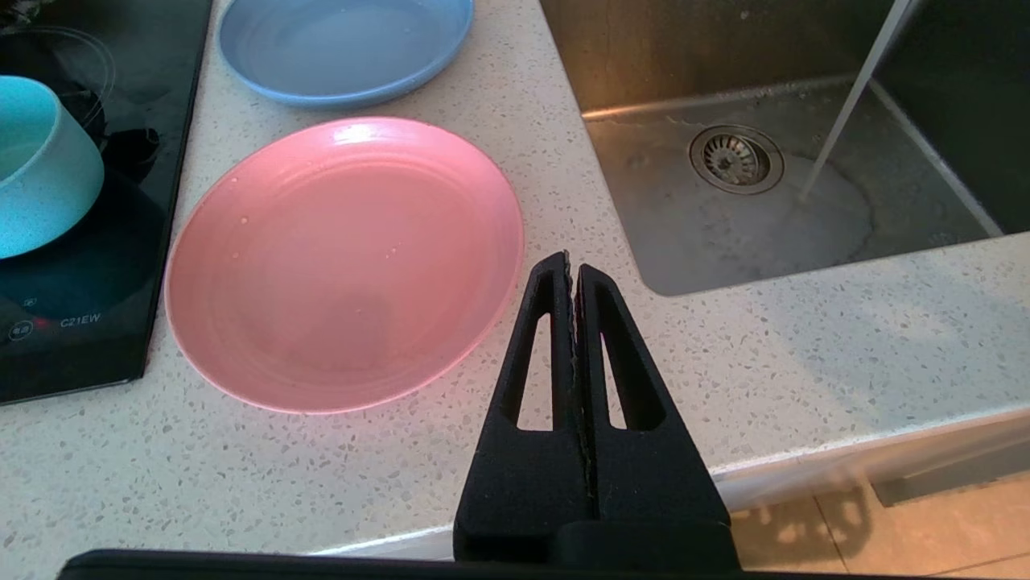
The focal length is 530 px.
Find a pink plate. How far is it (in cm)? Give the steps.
Location: (344, 264)
Edge pixels: (181, 347), (509, 183)
Size in pixels = √((509 − 181)² + (347 − 183)²) = 367 px
Real size ≈ 19.7 cm
Depth = focal length × real size / size in pixels = 530 × 19.7 / 367 = 28.4 cm
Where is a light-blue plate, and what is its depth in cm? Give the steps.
Location: (323, 53)
Edge pixels: (222, 53), (457, 53)
Size in pixels = 457 − 222 = 235 px
Real size ≈ 17.4 cm
Depth = focal length × real size / size in pixels = 530 × 17.4 / 235 = 39.2 cm
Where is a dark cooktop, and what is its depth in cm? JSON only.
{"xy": [113, 51], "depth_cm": 42.5}
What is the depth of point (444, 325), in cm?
29.3
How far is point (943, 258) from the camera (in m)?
0.328
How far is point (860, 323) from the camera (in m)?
0.306
